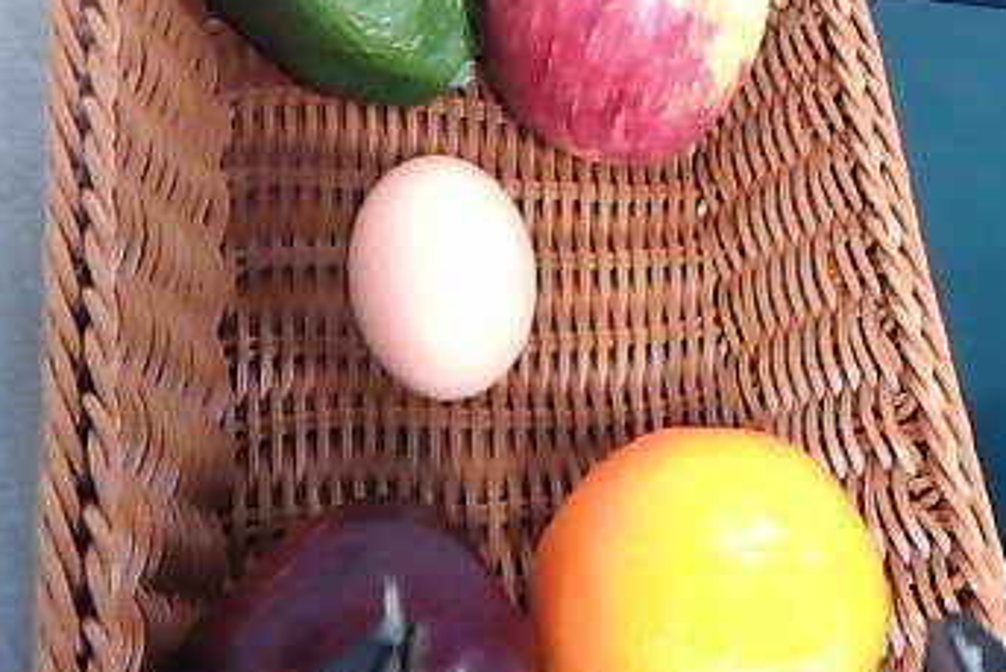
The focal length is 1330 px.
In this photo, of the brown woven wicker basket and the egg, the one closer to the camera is the egg.
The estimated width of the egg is 4.3 cm.
